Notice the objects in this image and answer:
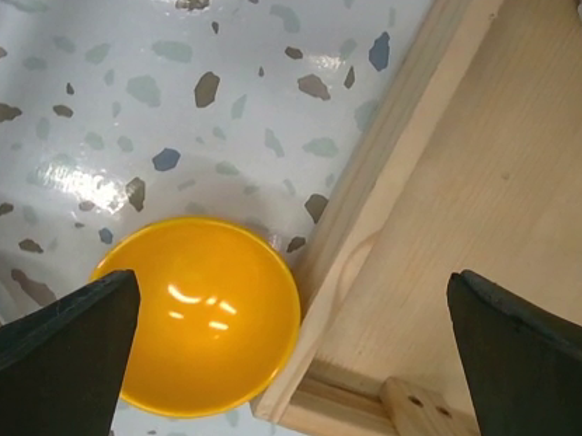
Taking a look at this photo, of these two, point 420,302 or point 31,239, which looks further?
point 420,302

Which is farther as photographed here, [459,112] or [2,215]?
[459,112]

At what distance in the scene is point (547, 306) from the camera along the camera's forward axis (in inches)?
15.09

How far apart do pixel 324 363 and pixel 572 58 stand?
0.814ft

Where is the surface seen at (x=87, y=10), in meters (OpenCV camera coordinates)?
(-0.106, -0.108, 0.286)

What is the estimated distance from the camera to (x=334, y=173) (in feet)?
1.097

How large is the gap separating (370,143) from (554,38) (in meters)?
0.135

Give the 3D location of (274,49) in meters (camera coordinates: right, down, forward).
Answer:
(-0.009, -0.094, 0.308)

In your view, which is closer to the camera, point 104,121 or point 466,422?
point 104,121

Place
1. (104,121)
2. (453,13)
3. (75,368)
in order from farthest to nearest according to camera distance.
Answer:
(104,121) → (453,13) → (75,368)

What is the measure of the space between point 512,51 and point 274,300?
205mm

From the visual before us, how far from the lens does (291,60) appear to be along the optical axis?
31.2 centimetres

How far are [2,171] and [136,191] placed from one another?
7.2 cm

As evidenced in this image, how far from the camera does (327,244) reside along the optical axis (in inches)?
12.27

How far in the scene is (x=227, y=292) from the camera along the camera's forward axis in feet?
1.027

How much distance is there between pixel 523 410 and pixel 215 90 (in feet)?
0.818

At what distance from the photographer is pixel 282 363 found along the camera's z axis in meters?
0.296

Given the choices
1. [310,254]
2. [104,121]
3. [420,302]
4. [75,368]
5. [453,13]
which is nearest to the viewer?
[75,368]

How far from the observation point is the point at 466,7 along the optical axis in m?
0.270

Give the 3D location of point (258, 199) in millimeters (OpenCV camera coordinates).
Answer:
(-19, -11, 330)

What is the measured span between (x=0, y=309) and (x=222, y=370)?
0.119 metres

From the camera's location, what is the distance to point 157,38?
296 millimetres

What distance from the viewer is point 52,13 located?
0.930 feet
